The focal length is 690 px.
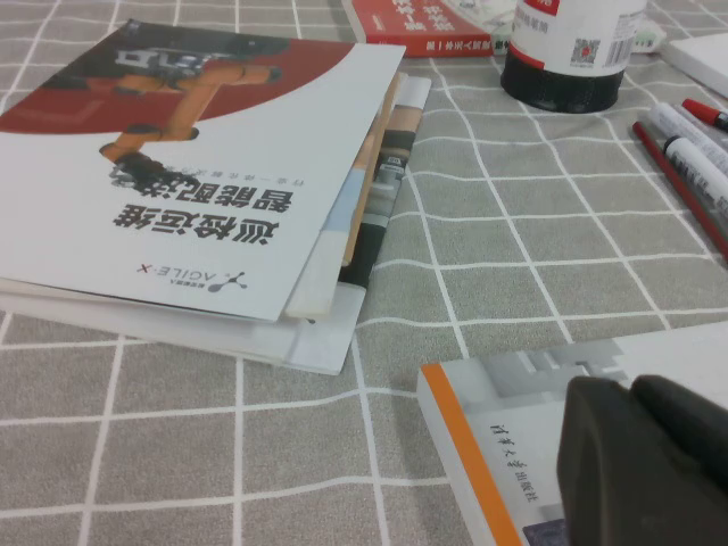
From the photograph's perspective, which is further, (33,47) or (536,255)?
(33,47)

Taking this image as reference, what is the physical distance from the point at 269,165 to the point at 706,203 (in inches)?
9.59

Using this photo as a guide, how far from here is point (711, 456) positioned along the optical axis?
0.088 m

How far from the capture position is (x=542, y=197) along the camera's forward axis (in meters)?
0.387

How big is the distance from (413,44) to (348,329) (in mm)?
300

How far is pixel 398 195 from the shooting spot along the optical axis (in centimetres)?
38.0

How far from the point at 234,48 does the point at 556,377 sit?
34.6 cm

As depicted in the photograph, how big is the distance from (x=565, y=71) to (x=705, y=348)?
237 mm

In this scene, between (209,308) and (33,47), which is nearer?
(209,308)

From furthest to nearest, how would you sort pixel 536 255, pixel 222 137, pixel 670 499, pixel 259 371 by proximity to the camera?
pixel 222 137
pixel 536 255
pixel 259 371
pixel 670 499

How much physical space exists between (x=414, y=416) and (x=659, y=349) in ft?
0.331

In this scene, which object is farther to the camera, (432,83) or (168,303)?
(432,83)

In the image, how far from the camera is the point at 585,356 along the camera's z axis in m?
0.270

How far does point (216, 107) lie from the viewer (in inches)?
16.53

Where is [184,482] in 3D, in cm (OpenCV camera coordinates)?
(-6.0, 7.0, 24.0)

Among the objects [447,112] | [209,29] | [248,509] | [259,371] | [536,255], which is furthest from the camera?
[209,29]

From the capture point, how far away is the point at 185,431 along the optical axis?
0.256m

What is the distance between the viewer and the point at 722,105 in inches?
19.01

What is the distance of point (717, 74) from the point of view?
49.8 centimetres

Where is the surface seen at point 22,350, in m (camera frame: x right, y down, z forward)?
(-0.136, 0.028, 0.283)

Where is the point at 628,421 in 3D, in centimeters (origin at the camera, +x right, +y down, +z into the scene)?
(3.8, 1.9, 9.7)

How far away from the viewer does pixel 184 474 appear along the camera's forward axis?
24.3 cm

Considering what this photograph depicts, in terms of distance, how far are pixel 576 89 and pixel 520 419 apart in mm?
287
